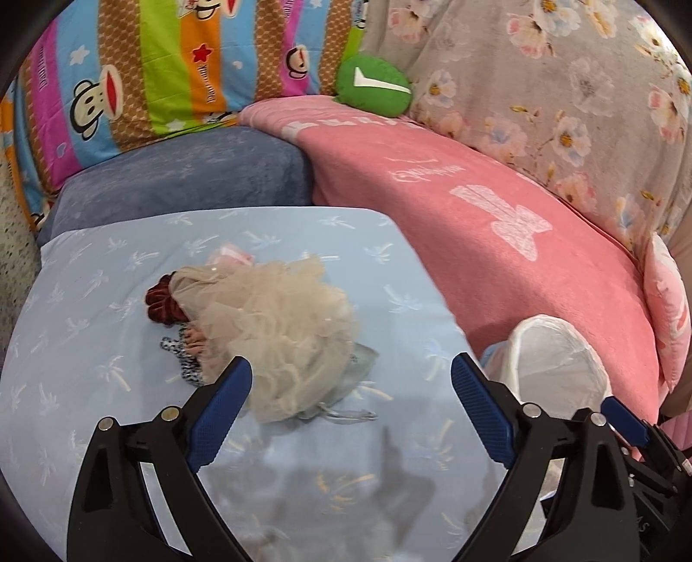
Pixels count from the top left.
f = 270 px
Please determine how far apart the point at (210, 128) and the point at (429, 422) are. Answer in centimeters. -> Approx. 102.8 cm
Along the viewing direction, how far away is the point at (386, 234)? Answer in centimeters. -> Approx. 41.3 cm
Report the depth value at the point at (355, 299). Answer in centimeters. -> Approx. 30.4 cm
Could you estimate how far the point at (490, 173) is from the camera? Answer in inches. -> Approx. 26.6 in
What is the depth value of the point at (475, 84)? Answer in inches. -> Approx. 28.8 in
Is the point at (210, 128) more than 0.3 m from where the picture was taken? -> Yes
